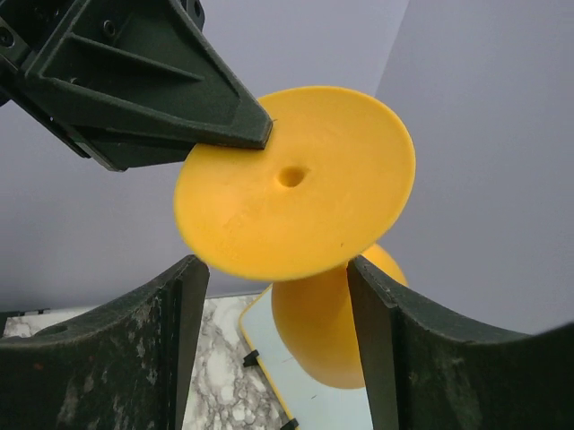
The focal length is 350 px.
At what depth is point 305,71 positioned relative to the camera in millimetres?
704

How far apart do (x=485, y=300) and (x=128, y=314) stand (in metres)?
0.642

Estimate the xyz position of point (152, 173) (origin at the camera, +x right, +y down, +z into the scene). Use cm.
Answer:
(-26.3, -8.5, 66.9)

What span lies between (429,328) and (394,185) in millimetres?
40

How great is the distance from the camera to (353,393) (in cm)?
56.2

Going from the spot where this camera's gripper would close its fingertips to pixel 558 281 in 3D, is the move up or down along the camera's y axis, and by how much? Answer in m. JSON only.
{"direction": "down", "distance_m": 0.073}

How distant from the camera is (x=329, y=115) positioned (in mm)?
118

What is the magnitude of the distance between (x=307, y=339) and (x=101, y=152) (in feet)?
0.406

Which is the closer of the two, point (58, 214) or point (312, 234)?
point (312, 234)

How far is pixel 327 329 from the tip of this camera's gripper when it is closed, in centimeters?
3.8

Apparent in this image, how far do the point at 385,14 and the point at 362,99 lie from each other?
0.731 m

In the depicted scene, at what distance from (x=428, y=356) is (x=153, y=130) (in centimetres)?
11.1

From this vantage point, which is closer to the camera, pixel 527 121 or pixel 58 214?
pixel 527 121

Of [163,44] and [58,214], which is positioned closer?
[163,44]

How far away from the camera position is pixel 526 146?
0.530 metres

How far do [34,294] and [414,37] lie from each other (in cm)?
92.2

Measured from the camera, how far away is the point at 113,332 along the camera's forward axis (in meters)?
0.072

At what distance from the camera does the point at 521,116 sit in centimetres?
53.7

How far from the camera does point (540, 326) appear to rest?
52.1 centimetres

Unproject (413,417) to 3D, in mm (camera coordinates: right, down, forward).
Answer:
(26, 43, 74)

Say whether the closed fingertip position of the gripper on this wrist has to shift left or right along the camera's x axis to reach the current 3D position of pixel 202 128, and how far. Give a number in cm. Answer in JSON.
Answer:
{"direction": "left", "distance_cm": 2.3}

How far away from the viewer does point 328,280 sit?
0.504ft

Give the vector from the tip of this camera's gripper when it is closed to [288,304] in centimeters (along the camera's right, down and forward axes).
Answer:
(0.5, 2.0, 1.3)

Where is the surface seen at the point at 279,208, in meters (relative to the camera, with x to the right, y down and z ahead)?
(-0.003, -0.003, 0.107)

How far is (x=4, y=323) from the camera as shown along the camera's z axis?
2.081ft

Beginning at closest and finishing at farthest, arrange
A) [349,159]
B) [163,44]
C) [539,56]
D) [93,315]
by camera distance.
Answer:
[93,315], [349,159], [163,44], [539,56]

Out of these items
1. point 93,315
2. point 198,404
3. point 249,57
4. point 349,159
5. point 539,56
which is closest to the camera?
point 93,315
